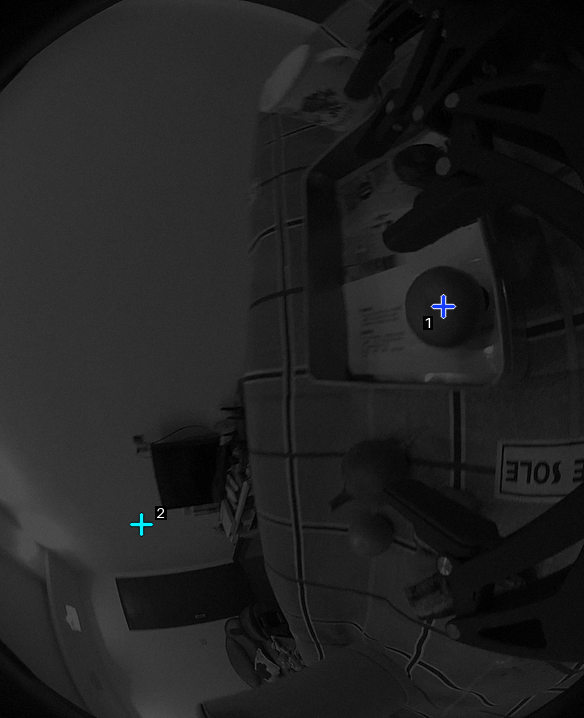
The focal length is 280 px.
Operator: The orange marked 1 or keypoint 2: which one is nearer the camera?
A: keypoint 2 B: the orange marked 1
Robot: B
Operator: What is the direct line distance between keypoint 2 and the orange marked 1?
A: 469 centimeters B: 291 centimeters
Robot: B
